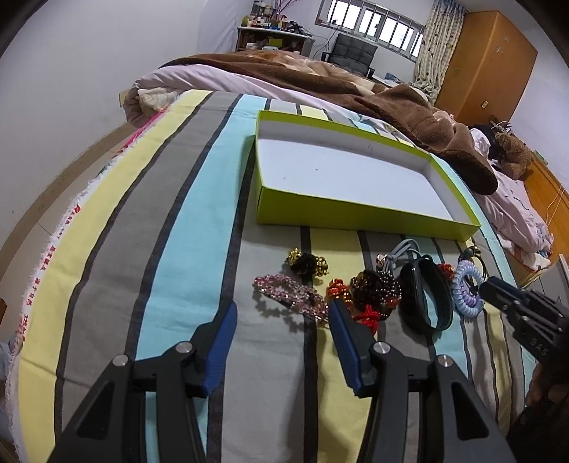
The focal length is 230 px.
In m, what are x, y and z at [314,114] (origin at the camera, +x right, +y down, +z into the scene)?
(0.050, -0.192, 0.334)

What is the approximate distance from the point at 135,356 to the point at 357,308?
0.140m

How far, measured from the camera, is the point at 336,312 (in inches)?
4.05

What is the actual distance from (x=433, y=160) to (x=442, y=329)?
277mm

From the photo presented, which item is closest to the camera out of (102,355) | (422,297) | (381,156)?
(102,355)

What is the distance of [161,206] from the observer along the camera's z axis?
0.517 feet

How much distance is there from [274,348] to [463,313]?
0.182 m

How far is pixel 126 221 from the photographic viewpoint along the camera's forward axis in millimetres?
140

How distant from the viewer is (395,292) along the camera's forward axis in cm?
14.3

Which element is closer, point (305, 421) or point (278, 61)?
point (305, 421)

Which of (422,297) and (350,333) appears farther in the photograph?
(422,297)

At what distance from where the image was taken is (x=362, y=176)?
0.807ft

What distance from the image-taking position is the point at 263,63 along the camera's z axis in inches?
24.73

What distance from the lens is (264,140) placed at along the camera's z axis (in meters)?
0.250

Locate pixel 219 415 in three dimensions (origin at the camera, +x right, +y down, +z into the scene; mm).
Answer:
(-33, 92, 83)

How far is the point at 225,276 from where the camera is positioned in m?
0.135

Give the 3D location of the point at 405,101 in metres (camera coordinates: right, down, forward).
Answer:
(0.442, -0.483, 0.638)

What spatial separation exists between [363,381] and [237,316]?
74 millimetres

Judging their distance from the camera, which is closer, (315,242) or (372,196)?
(315,242)

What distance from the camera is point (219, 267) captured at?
0.454 ft

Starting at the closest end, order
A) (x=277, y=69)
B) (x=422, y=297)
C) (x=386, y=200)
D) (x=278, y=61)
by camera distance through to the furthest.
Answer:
1. (x=422, y=297)
2. (x=386, y=200)
3. (x=277, y=69)
4. (x=278, y=61)

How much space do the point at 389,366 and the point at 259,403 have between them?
7.2cm

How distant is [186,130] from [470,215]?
38.2cm
